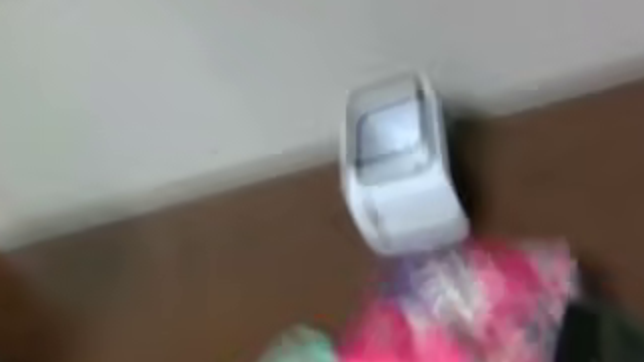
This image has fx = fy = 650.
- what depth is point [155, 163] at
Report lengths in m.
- 0.821 m
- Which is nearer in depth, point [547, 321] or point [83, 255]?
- point [547, 321]
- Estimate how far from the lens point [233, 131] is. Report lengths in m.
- 0.747 m
